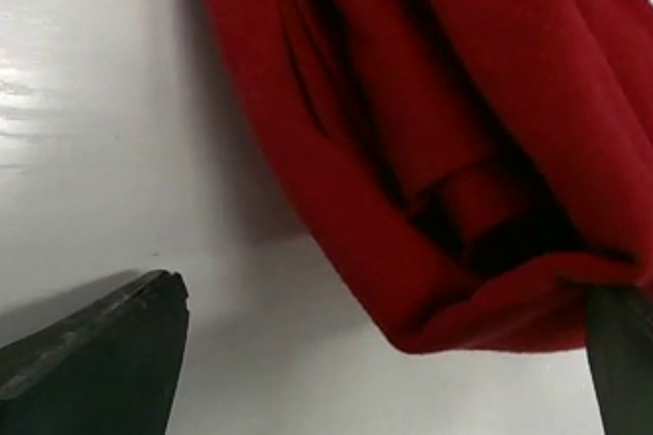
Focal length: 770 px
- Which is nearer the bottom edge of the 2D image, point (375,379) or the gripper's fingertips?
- point (375,379)
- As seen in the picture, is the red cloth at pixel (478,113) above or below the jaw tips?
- above
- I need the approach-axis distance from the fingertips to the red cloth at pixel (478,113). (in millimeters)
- 32 mm
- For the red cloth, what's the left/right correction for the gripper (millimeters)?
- right 19 mm
